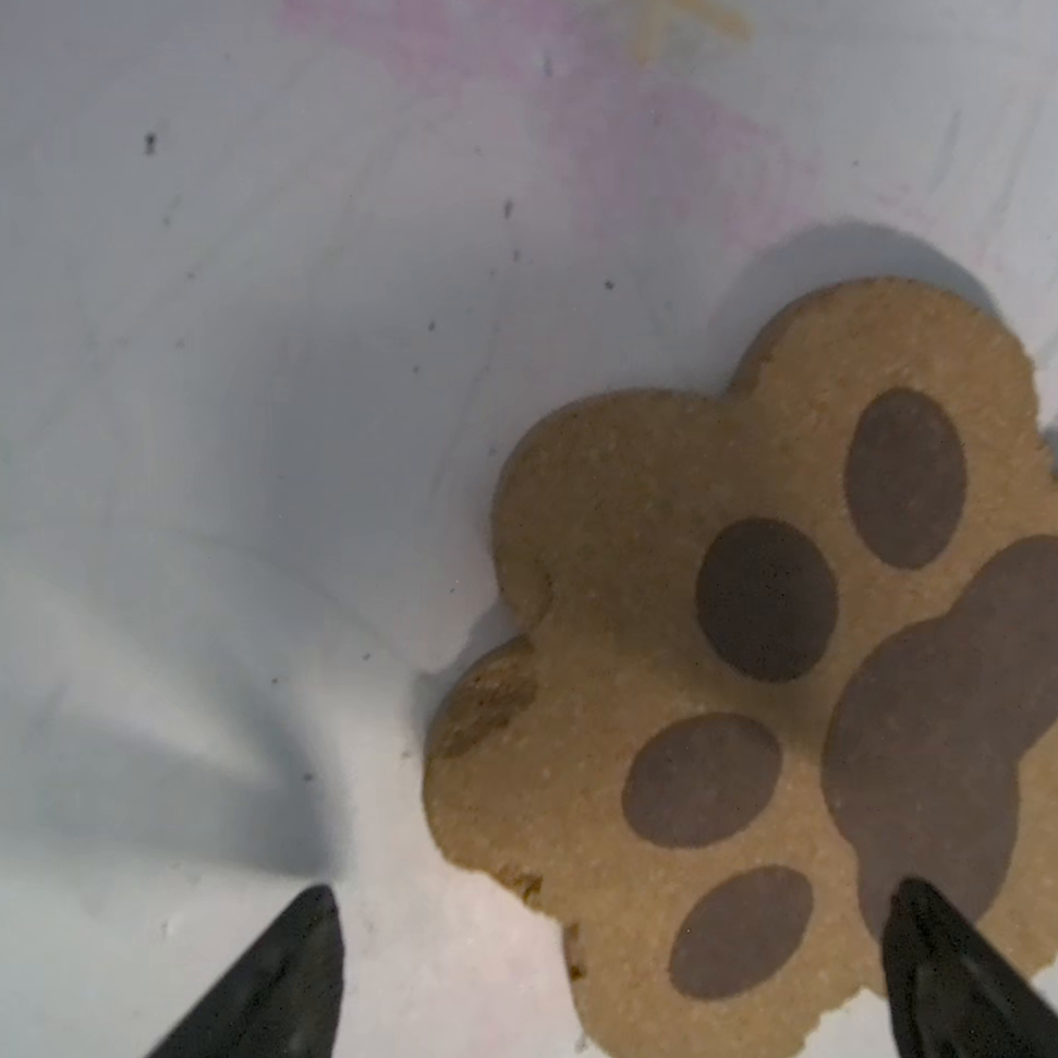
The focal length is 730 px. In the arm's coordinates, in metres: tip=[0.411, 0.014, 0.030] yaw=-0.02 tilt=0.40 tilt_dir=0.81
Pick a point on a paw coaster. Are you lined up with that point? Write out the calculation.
Paw coaster: at (815, 685)
Where the gripper would land: (593, 824)
Gap right in the picture ≈ 0.034 m
Gap up in the picture ≈ 0.016 m
Picture right, in the arm's axes = (cos(yaw), sin(yaw)) = (cos(-0.02), sin(-0.02)) = (1.000, -0.020)
Picture up, in the arm's axes = (-sin(yaw), cos(yaw)) = (0.020, 1.000)
Move = gap right × picture right + gap up × picture up = 0.034 × (1.000, -0.020) + 0.016 × (0.020, 1.000) = (0.034, 0.015) m
Goal = tip + move = (0.411, 0.014) + (0.034, 0.015) = (0.445, 0.029) m
Distance to move = √(0.034² + 0.015²) = 0.037 m
Lined up (within 0.02 m)? 0.037 ≥ 0.02, so no
